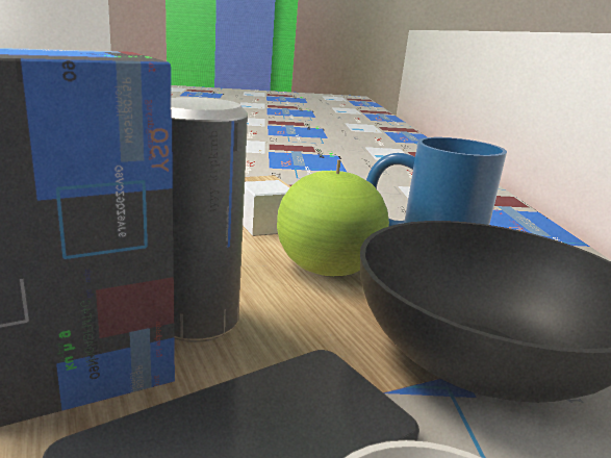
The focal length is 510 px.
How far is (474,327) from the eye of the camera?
0.333 meters

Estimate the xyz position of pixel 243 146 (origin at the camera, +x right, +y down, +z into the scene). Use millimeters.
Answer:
(-33, -44, 267)

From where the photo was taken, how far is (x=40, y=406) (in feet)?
0.733

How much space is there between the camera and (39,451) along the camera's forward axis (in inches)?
8.18

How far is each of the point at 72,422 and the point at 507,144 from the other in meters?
0.824

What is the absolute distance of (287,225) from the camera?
14.29 inches

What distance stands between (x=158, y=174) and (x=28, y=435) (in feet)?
0.424

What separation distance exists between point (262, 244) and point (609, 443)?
27.3 cm

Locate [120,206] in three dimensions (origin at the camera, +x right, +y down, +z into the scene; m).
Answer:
(-0.079, -0.010, 0.211)

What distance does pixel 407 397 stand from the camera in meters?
0.269

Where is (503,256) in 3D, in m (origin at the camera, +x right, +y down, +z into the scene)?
(0.133, 0.019, 0.357)

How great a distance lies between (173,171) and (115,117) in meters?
0.058

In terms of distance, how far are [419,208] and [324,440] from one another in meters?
0.227

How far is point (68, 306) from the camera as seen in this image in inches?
8.42

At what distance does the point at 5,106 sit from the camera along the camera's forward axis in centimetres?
17.6

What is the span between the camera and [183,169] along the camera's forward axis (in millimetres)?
251

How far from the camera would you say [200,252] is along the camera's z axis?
10.58 inches
